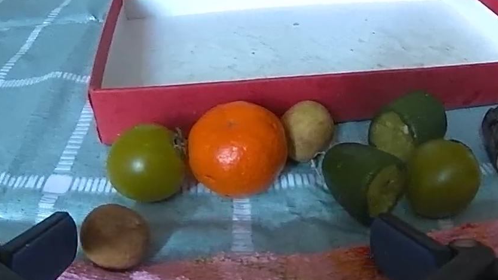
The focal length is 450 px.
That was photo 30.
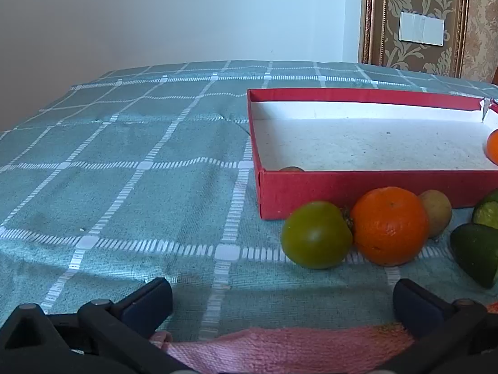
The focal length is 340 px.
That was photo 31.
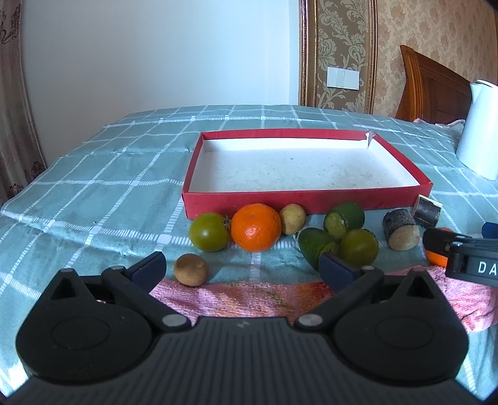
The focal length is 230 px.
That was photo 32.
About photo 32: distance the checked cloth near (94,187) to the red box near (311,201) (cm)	31
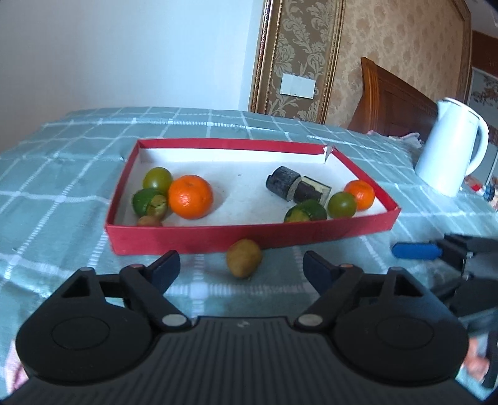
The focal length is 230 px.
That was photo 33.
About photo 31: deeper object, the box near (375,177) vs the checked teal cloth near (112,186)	checked teal cloth
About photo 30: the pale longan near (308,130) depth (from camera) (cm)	20
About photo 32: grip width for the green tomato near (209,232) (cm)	3
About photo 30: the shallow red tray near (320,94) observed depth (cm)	22
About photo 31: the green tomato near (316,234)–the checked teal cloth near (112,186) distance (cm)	17
